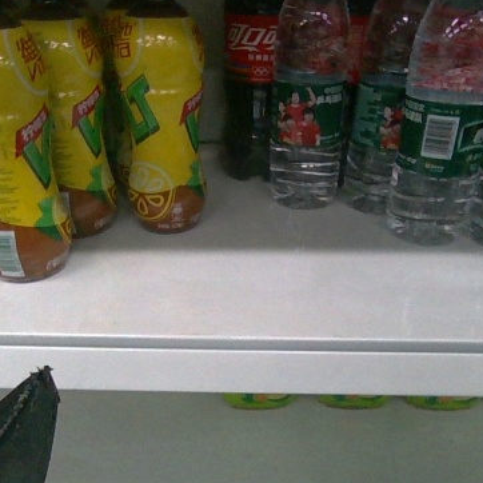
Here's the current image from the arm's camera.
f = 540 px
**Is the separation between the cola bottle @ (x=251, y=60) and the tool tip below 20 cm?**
No.

